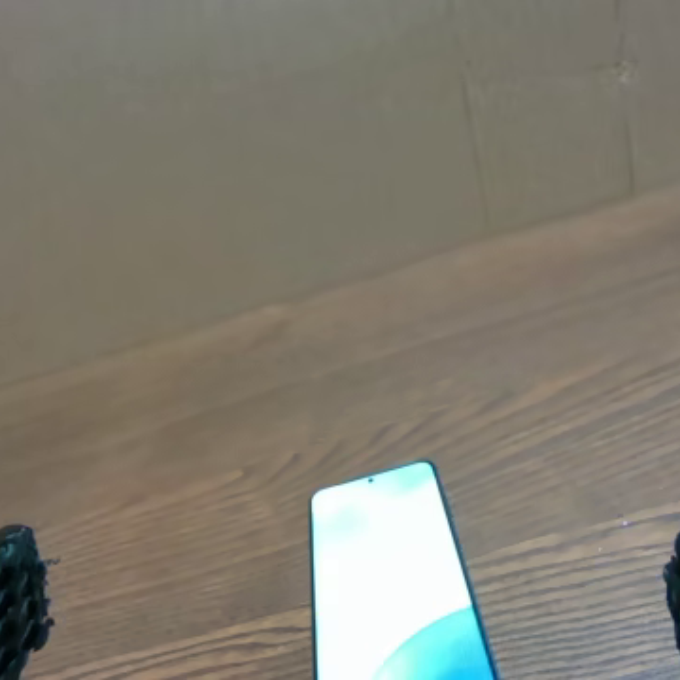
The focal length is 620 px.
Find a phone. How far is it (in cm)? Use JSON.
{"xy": [399, 629], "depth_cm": 27.0}
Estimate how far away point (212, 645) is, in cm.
29.8
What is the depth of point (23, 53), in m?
0.526
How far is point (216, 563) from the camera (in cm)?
34.5
